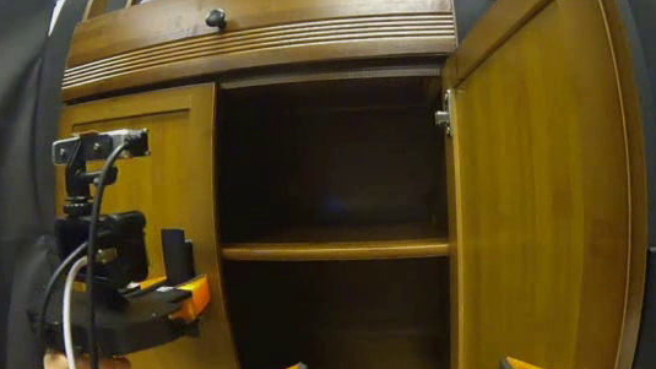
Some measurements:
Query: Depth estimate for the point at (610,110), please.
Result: 13.1 centimetres
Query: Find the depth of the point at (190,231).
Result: 47.0 centimetres
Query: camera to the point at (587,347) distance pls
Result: 14.2 centimetres
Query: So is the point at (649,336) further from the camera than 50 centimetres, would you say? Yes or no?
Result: yes
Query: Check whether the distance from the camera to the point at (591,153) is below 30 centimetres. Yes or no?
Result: yes
